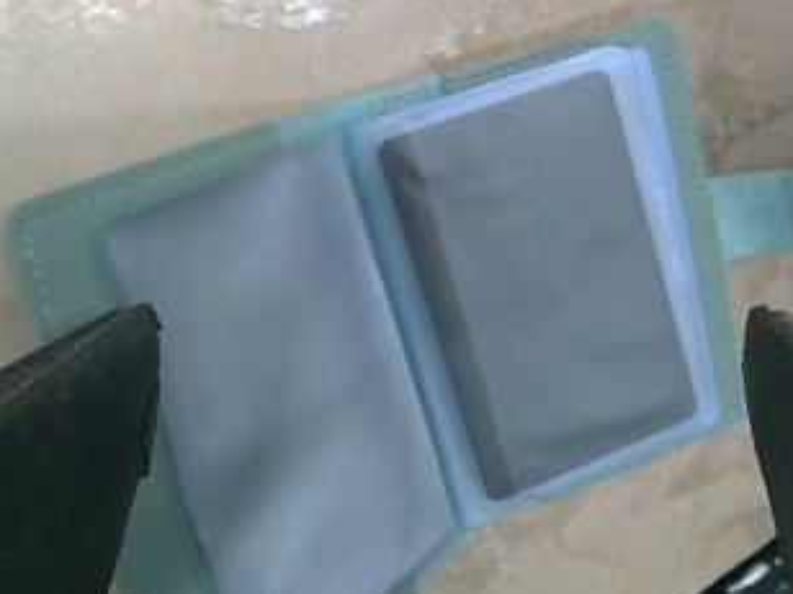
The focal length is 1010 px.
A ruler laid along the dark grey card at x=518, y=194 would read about 8.6 cm.
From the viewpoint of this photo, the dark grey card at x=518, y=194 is 22.0 cm away.
